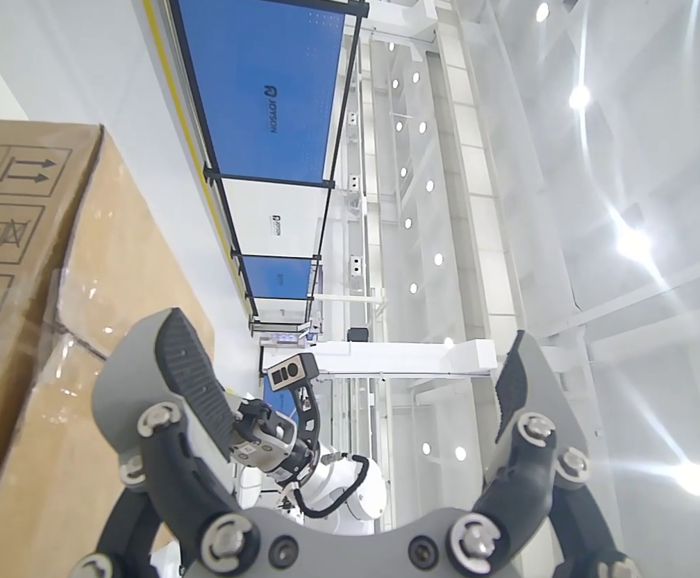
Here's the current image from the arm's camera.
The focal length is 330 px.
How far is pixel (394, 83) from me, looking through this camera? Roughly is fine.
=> As far as I can tell, pixel (394, 83) is 10.9 m from the camera.
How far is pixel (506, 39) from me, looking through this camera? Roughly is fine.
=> As far as I can tell, pixel (506, 39) is 8.1 m from the camera.
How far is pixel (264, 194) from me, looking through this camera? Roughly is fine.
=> As far as I can tell, pixel (264, 194) is 3.4 m from the camera.
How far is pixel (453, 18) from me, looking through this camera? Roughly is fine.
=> As far as I can tell, pixel (453, 18) is 9.5 m from the camera.
